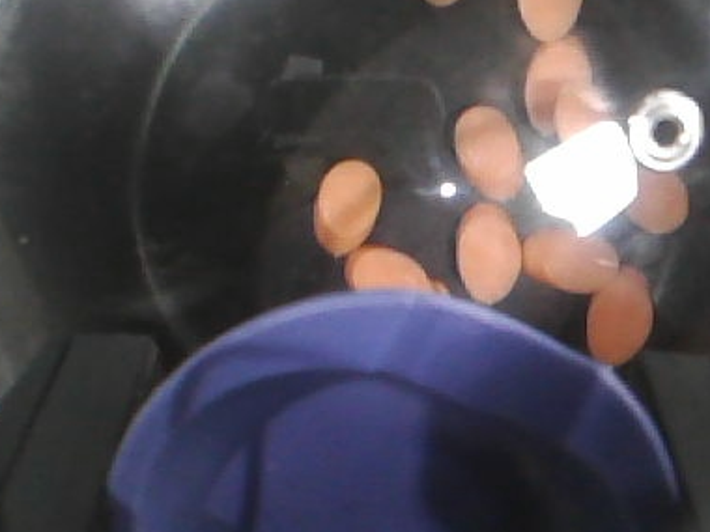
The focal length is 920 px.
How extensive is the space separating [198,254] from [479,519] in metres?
0.177

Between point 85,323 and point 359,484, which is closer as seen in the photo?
point 359,484

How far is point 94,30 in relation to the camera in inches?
6.38

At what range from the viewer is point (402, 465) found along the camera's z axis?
85 mm

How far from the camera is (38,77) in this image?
16.7 centimetres

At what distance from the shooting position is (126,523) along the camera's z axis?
0.085 meters

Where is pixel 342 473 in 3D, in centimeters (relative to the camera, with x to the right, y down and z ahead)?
(-0.1, 1.8, 8.4)

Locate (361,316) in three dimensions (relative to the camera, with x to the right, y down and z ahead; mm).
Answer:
(1, 4, 70)

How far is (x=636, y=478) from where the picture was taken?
0.088 meters

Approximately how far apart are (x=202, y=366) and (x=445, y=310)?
0.023 m

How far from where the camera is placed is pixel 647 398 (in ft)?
0.316

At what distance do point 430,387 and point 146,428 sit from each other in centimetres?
2.5

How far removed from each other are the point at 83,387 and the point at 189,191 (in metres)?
0.151

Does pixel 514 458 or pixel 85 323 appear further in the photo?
pixel 85 323

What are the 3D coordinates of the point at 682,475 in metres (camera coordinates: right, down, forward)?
(0.031, 0.020, 0.088)

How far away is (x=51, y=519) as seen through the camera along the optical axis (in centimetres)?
7.9

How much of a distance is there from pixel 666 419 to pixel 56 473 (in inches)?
2.30

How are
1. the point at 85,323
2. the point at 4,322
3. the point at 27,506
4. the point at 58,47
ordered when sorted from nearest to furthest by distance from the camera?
the point at 27,506, the point at 58,47, the point at 4,322, the point at 85,323

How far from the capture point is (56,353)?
9.8 cm

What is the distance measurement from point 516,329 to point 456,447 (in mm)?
14

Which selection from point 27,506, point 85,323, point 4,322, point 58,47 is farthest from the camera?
point 85,323

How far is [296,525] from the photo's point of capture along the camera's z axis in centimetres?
8.4
